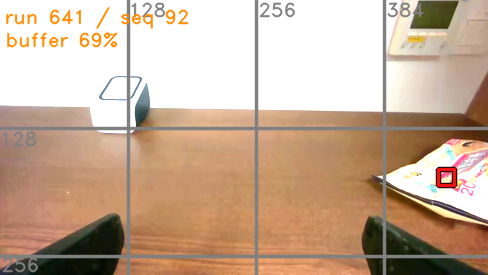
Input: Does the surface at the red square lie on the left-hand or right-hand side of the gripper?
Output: Right.
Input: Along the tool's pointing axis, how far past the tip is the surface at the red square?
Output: 22.2 cm.
